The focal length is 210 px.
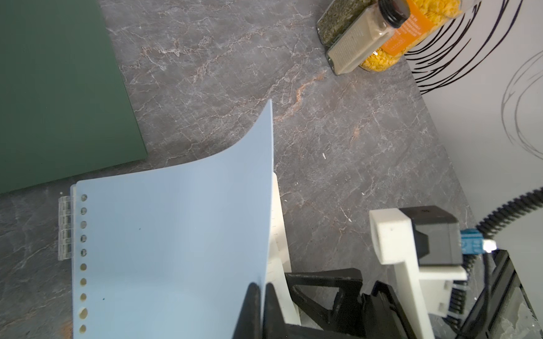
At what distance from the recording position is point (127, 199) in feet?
0.56

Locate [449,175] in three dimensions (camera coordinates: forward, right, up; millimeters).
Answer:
(450, 368, -12)

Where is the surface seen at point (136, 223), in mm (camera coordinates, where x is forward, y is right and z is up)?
(166, -112, -42)

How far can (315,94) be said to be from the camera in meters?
0.32

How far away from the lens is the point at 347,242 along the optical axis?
0.917ft

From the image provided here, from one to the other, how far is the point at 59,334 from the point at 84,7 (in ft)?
0.86

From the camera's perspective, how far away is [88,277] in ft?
0.49

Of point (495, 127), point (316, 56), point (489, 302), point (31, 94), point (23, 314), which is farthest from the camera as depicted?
point (495, 127)

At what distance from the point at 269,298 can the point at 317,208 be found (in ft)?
0.65

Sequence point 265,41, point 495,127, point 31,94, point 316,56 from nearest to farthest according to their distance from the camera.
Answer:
1. point 31,94
2. point 265,41
3. point 316,56
4. point 495,127

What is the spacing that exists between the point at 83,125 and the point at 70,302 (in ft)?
0.42

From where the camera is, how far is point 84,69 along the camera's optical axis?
0.18 m

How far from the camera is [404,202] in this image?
1.172ft

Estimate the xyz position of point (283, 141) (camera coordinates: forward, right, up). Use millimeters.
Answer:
(268, 14, 33)

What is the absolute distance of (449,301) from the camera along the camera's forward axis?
0.495ft

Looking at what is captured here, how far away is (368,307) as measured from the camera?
181 millimetres

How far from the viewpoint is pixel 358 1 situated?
291 mm

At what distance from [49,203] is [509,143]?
0.71 m

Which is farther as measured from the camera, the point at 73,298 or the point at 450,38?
the point at 450,38

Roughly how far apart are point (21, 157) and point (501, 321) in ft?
2.35

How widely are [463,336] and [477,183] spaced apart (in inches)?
12.03

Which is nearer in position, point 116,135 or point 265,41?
point 116,135
